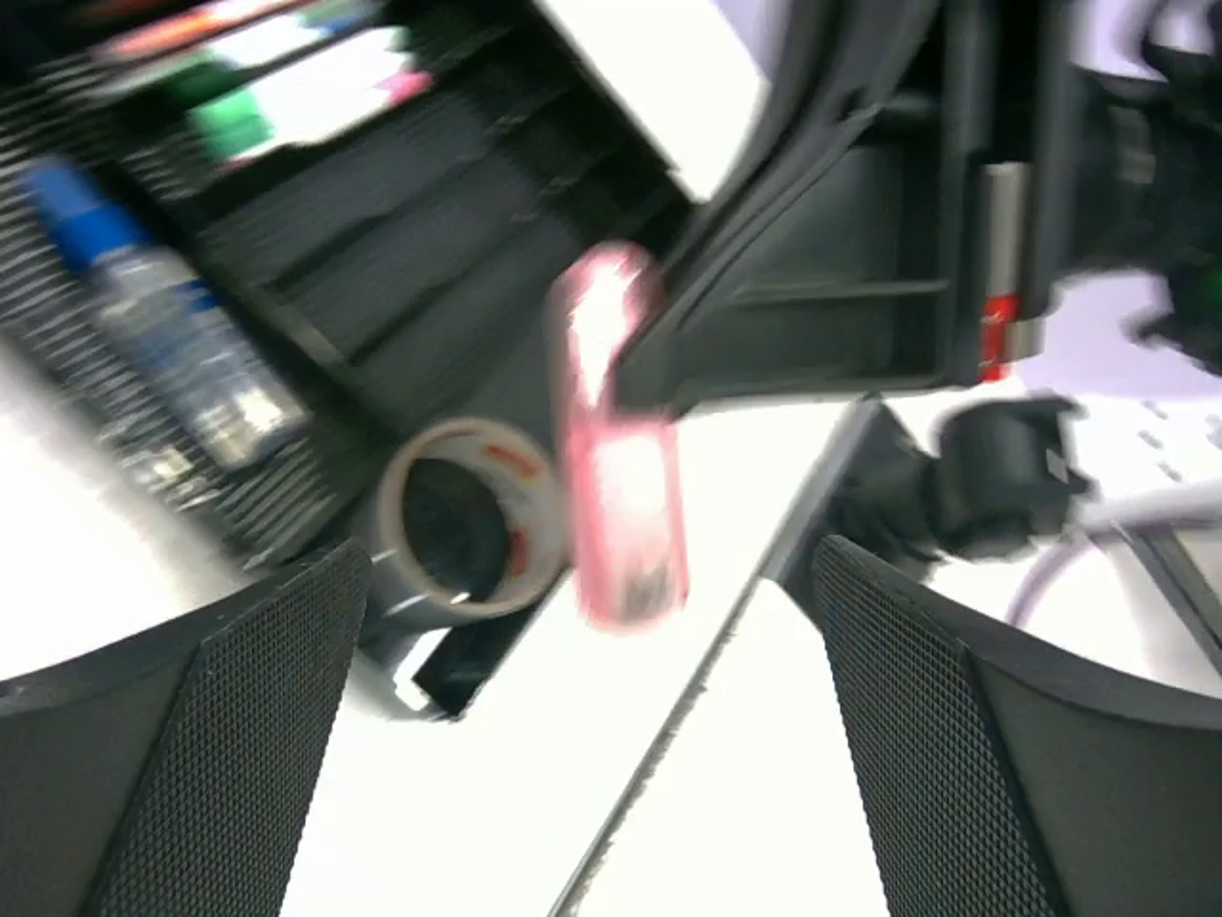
the blue-capped bottle located at (x=172, y=327) len (centimetres): 13.4
the blue-capped bottle located at (x=172, y=327) - width (centimetres): 3.9
the blue-capped bottle located at (x=172, y=327) z distance from camera (centimetres): 27.6
